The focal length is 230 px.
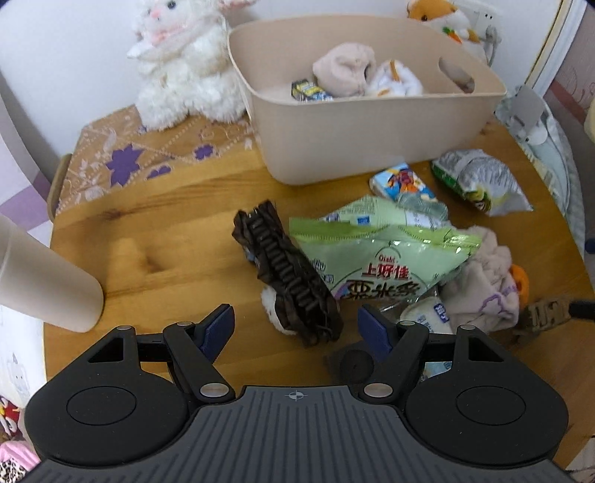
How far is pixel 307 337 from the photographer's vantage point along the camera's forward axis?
6.32 inches

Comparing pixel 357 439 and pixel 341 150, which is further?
pixel 341 150

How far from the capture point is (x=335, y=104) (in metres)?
0.125

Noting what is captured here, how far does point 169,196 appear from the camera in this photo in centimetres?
21.6

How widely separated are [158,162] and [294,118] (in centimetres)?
19.3

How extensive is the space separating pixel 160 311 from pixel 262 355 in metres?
0.101

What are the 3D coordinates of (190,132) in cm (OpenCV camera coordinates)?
(-13.1, -14.5, 24.2)

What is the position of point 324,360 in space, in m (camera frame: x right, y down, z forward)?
(0.024, 0.091, 0.168)

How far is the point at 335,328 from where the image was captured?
16.1 cm

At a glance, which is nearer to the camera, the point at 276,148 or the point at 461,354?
the point at 461,354

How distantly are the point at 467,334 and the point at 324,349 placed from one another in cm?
12.0

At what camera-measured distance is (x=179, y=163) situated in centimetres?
23.0

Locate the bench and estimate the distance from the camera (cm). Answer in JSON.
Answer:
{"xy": [166, 222], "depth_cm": 20.7}

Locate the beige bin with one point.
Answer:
(357,145)

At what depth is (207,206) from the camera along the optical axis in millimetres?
213

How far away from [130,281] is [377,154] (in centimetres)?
26.6

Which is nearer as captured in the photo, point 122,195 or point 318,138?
point 318,138

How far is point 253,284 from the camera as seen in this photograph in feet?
0.628

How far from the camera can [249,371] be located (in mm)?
164
